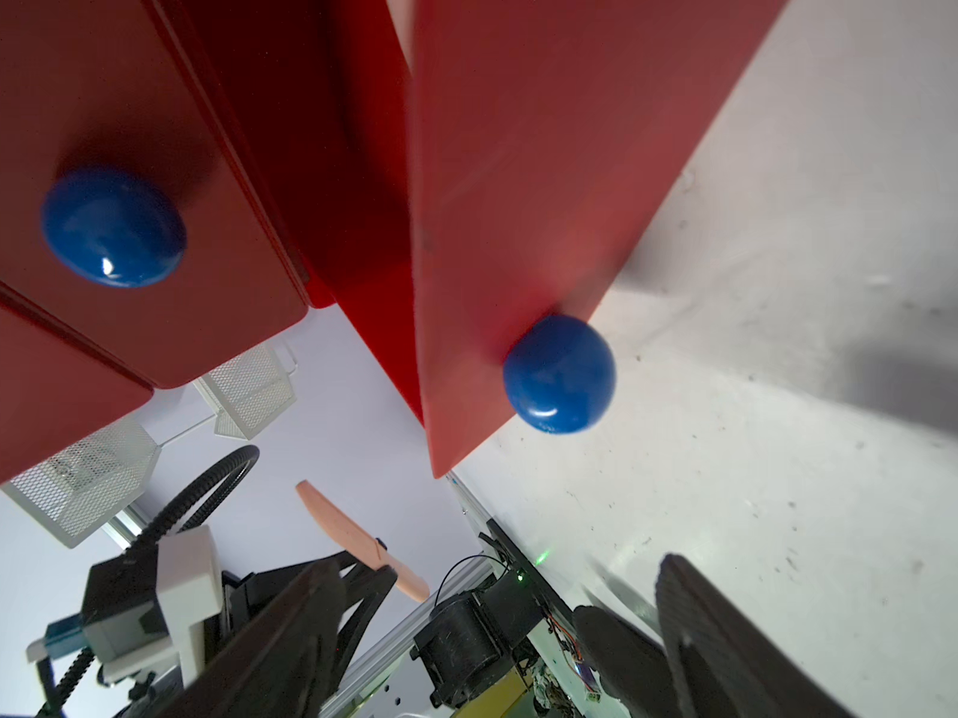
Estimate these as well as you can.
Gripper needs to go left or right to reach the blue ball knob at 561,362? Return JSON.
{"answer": "right"}
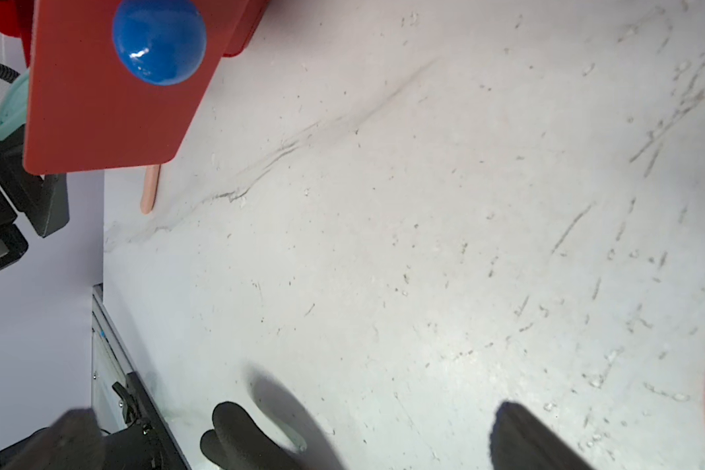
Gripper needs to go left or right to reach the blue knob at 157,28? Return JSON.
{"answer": "left"}
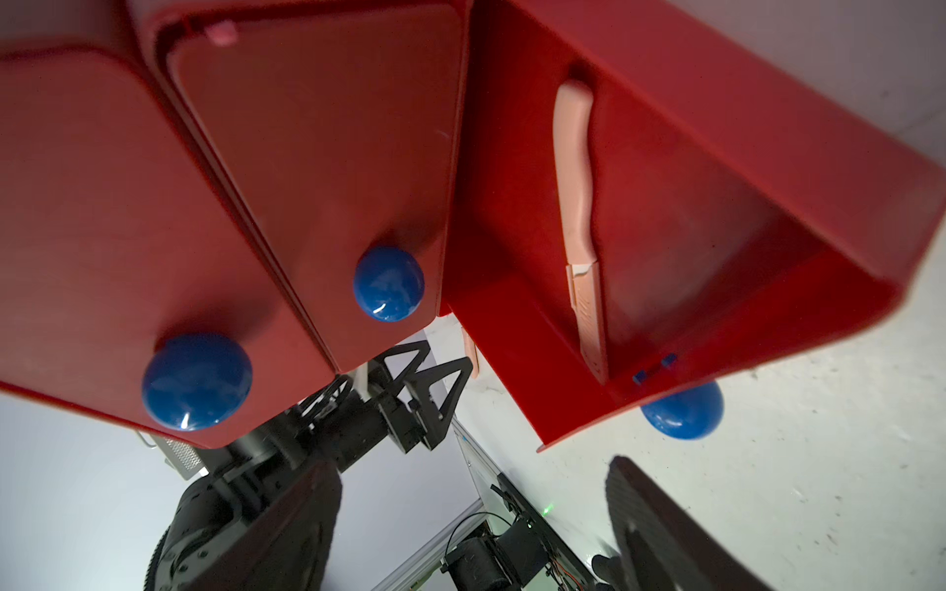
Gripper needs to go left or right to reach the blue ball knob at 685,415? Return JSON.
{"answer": "right"}
